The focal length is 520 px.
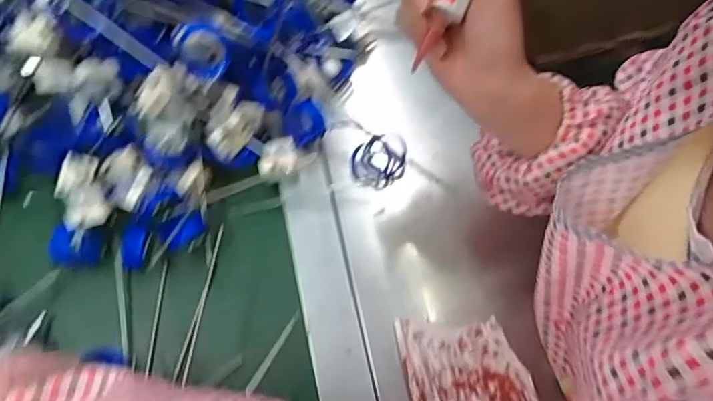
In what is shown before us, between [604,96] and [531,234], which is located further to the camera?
[531,234]

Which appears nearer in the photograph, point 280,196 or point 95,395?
point 95,395

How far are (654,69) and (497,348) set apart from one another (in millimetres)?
260

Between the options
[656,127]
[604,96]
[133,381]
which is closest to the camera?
[656,127]

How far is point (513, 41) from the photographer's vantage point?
31.6 cm

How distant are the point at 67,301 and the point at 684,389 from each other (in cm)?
58.9

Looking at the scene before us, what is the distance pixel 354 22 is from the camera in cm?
56.3

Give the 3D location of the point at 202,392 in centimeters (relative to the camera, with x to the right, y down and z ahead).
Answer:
(-9.3, 11.6, 31.5)

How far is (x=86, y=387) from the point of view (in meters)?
0.310

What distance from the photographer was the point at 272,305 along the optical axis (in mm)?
499

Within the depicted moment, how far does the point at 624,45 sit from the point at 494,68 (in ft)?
3.926

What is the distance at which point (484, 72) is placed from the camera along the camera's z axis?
327mm

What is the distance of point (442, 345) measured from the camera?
1.488ft

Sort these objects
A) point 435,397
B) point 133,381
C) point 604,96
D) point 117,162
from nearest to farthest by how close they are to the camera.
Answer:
1. point 133,381
2. point 604,96
3. point 435,397
4. point 117,162

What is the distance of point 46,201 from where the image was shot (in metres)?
0.542

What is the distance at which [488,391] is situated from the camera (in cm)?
43.9

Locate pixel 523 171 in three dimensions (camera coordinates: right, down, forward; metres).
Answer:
(0.120, -0.021, 0.376)

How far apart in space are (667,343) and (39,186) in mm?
562

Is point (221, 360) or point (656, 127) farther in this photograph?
point (221, 360)

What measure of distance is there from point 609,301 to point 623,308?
0.013 metres

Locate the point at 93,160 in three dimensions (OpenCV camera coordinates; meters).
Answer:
(-0.254, -0.038, 0.503)

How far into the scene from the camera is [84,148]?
532 millimetres

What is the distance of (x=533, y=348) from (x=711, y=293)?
0.306 meters
